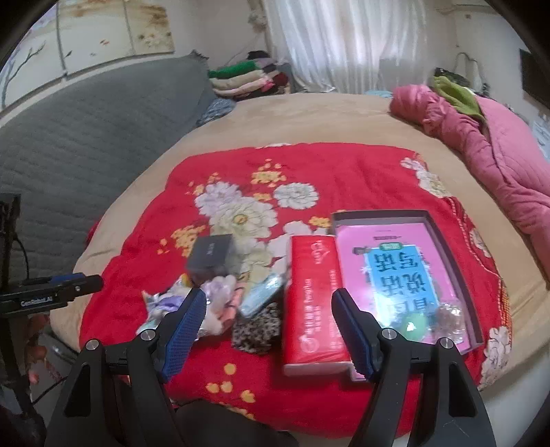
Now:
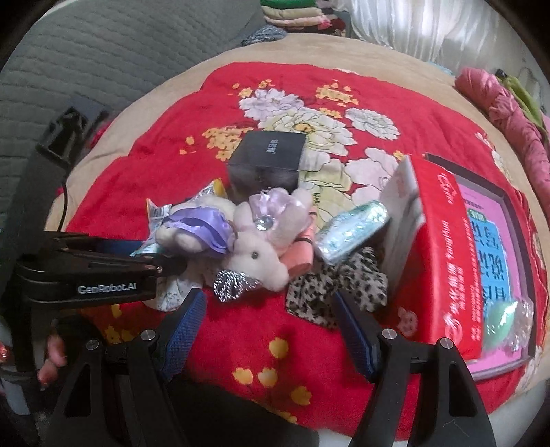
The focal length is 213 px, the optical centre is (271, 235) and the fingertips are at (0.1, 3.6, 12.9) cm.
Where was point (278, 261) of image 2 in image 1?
[217, 319]
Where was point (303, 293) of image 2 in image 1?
[239, 336]
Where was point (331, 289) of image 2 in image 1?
[252, 331]
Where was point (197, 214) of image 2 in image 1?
[172, 300]
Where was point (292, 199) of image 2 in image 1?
[221, 284]
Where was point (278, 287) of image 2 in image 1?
[218, 333]
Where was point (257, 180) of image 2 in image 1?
[207, 272]
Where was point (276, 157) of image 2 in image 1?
[213, 257]
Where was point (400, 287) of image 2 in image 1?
[283, 324]
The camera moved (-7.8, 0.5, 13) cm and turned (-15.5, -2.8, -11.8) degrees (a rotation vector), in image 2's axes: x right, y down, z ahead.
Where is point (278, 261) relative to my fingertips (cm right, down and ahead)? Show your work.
In image 1: (217, 319)
Lens distortion: too large to triangulate
Depth by eye ≈ 14.7 cm
Right of the camera = (x − centre x) × depth ÷ focal length = (278 − 271) × 14.7 ÷ 213 = 0.5 cm
Down from the camera = (y − centre y) × depth ÷ focal length = (261 − 235) × 14.7 ÷ 213 = 1.8 cm
Offset = (right, down, depth) − fingertips = (0.5, 1.8, 14.7) − (0.1, 3.6, 12.9) = (0.4, -1.8, 1.8) cm
Between the fingers? no
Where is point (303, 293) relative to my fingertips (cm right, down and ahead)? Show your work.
In image 1: (239, 336)
Lens distortion: too large to triangulate
Depth by eye ≈ 17.4 cm
Right of the camera ≈ 2.7 cm
Down from the camera ≈ 4.9 cm
Offset = (right, down, depth) − fingertips = (2.7, 4.9, 17.4) − (0.1, 3.6, 12.9) = (2.6, 1.3, 4.5) cm
Between the fingers? no
